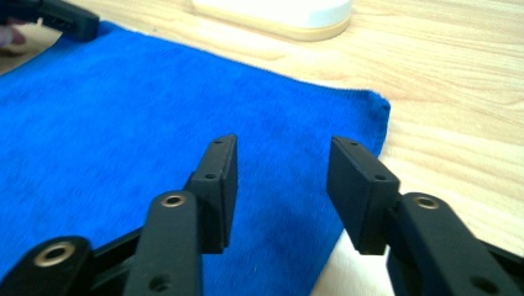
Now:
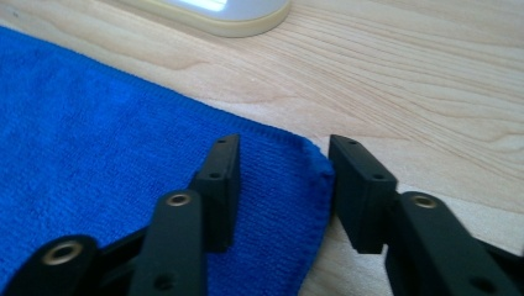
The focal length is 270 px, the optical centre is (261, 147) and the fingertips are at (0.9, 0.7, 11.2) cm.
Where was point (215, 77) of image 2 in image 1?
[297, 64]
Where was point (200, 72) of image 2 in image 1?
[287, 62]
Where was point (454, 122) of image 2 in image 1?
[478, 92]
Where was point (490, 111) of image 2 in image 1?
[508, 86]
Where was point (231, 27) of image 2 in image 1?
[306, 33]
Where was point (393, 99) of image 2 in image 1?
[430, 78]
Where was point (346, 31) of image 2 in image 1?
[393, 36]
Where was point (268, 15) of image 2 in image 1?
[333, 26]
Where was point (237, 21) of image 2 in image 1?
[310, 29]
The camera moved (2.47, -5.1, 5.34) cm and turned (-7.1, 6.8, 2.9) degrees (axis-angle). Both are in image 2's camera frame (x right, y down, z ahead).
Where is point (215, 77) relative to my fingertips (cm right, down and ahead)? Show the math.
Match in image 1: (297, 64)
Lens distortion: small
Without the rotation = (297, 64) rotated by (7.1, -6.8, -2.9) degrees = (260, 26)
Parallax in y = 26 - 77 = -51 px
Pixels from centre = 26 - 147 = -121 px
Depth = (focal length * move down - pixels from centre * move ahead) / parallax = (270 * (-5.1) - (-121) * 5.34) / (-51) = (-1377 - (-646.14)) / (-51) = -730.86 / (-51) = 14.3 cm
Right of the camera = (x - centre x) * depth / focal length = (215 - 261) * 14.3 / 270 = -2.4 cm
Down from the camera = (y - centre y) * depth / focal length = (77 - 147) * 14.3 / 270 = -3.7 cm
From the fingertips = (right, down, depth) - fingertips = (-2.4, -3.7, 14.3) - (0.9, 0.7, 11.2) = (-3.3, -4.4, 3.1) cm
Would closing now pinch that exact spot? no
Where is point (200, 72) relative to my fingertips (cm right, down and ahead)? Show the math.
Match in image 1: (287, 62)
Lens distortion: small
Without the rotation = (287, 62) rotated by (7.1, -6.8, -2.9) degrees = (250, 23)
Parallax in x = 250 - 200 = 50 px
Pixels from centre = 250 - 261 = -11 px
Depth = (focal length * move right - pixels from centre * move ahead) / parallax = (270 * 2.47 - (-11) * 5.34) / 50 = (666.9 - (-58.74)) / 50 = 725.64 / 50 = 14.5 cm
Right of the camera = (x - centre x) * depth / focal length = (200 - 261) * 14.5 / 270 = -3.3 cm
Down from the camera = (y - centre y) * depth / focal length = (72 - 147) * 14.5 / 270 = -4.0 cm
From the fingertips = (right, down, depth) - fingertips = (-3.3, -4.0, 14.5) - (0.9, 0.7, 11.2) = (-4.2, -4.7, 3.3) cm
Would closing now pinch that exact spot? no
